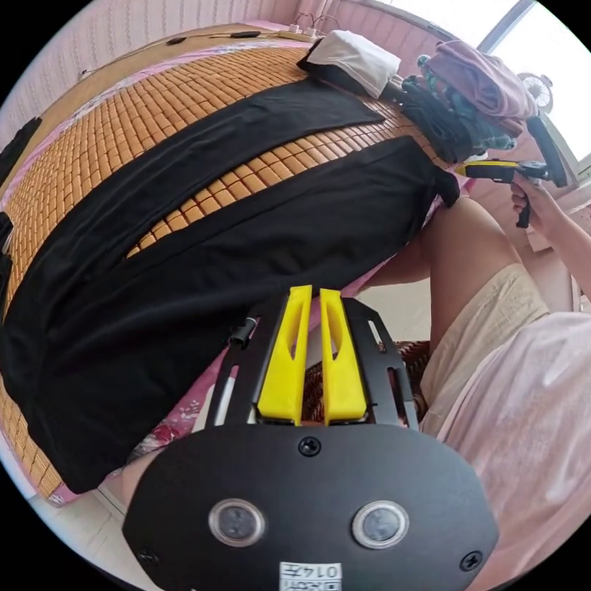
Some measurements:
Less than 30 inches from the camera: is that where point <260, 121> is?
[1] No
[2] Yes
2
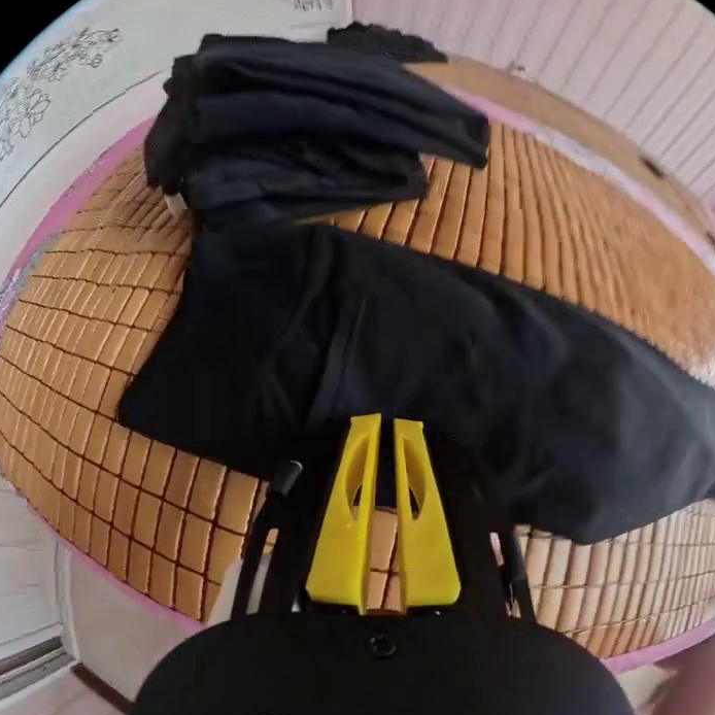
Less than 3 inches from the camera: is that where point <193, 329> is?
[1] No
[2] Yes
1
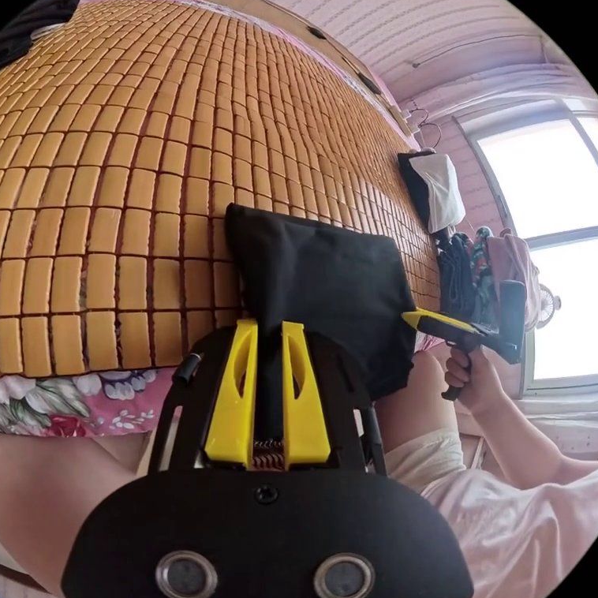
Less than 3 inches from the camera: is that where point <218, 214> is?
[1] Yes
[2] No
2
